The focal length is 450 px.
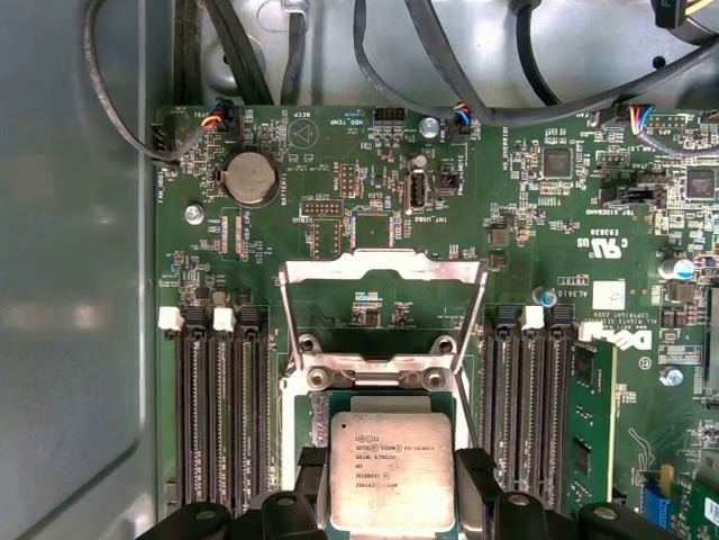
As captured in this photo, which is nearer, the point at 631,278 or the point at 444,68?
the point at 444,68

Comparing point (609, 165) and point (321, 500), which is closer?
point (321, 500)

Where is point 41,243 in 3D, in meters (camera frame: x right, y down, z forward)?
(-0.087, -0.009, 0.120)

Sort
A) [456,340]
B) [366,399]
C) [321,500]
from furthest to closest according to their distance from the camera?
[456,340] > [366,399] > [321,500]

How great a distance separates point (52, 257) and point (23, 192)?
20 mm

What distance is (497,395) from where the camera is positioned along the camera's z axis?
0.178m

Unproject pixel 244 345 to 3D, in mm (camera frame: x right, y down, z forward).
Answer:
(-46, 28, 177)

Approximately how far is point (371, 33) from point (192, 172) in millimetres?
97

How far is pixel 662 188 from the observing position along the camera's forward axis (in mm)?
176

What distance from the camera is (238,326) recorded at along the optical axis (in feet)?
0.562

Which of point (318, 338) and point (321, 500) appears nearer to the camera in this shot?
point (321, 500)

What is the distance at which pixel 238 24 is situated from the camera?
186mm

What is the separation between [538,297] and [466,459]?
0.074 m

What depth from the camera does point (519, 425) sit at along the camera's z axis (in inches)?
7.02

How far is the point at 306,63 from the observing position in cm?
19.2

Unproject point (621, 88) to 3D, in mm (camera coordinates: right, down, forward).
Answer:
(99, -71, 166)

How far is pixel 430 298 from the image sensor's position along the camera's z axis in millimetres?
180

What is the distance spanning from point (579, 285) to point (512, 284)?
0.088ft

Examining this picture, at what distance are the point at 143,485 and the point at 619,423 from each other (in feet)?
0.637

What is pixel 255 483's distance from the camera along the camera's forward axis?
18.1 centimetres

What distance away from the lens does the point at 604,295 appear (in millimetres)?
179

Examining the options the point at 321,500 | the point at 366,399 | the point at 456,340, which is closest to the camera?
the point at 321,500

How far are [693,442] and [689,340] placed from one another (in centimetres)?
4.2
